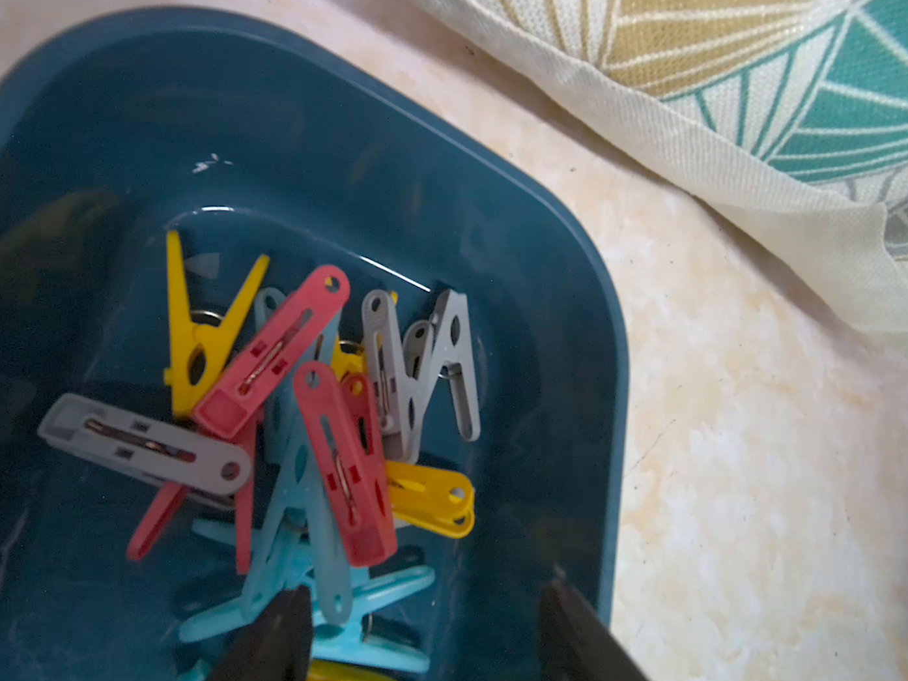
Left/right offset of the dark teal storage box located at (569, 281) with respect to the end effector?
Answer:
Right: 4.9 centimetres.
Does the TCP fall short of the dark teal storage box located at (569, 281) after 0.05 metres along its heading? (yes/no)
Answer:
Yes.
